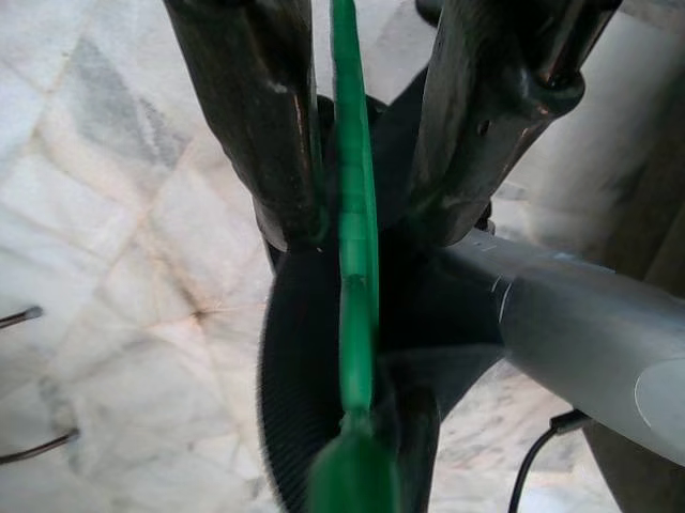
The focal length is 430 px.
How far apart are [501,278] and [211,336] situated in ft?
2.696

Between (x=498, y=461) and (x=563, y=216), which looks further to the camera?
(x=498, y=461)

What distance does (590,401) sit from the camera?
0.241 metres

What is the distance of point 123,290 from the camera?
0.933 metres

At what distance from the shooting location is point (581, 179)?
0.870 metres

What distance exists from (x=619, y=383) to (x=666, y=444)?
3.3 centimetres

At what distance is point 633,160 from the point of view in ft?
2.852

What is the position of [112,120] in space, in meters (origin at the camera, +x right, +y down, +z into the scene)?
(-0.419, -0.261, 0.769)

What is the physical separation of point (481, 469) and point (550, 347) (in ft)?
3.467

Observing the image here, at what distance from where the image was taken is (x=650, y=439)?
8.59 inches

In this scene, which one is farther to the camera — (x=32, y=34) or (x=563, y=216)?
(x=563, y=216)

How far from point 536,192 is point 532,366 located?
2.263 ft

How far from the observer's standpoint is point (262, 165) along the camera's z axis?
65mm

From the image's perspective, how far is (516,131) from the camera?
0.202 ft

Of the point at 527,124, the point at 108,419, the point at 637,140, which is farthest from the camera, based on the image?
the point at 108,419

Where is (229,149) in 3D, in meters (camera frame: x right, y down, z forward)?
(-0.018, -0.018, 0.066)

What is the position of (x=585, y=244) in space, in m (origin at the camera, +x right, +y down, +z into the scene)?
(0.524, -0.042, 0.916)

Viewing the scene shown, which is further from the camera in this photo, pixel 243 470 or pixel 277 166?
pixel 243 470

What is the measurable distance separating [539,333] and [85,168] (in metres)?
0.856

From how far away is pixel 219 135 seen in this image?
0.065m

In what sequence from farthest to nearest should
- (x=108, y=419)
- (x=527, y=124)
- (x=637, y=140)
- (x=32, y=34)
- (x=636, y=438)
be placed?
(x=108, y=419) > (x=637, y=140) > (x=32, y=34) > (x=636, y=438) > (x=527, y=124)

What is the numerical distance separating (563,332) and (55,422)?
4.272ft

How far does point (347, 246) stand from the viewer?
8.7cm
